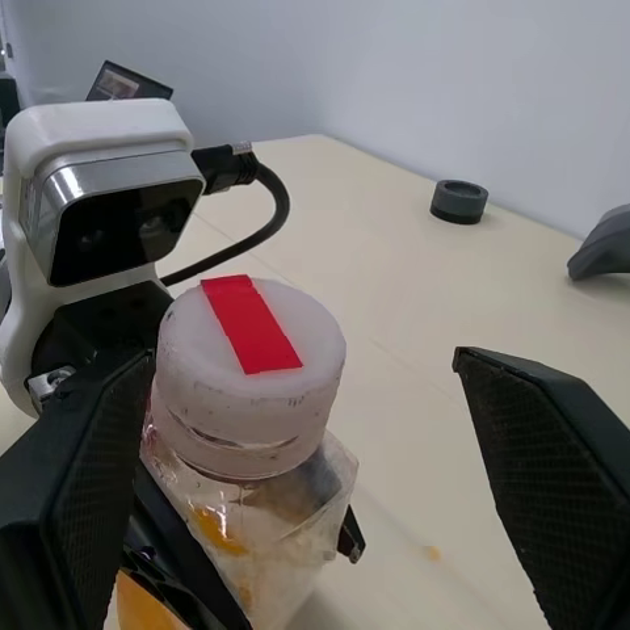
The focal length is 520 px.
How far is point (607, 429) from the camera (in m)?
0.067
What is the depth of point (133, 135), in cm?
12.6
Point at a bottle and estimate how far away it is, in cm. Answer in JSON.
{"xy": [240, 452], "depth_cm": 10.3}
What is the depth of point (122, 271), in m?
0.149
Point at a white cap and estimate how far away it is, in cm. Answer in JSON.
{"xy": [261, 423], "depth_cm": 9.8}
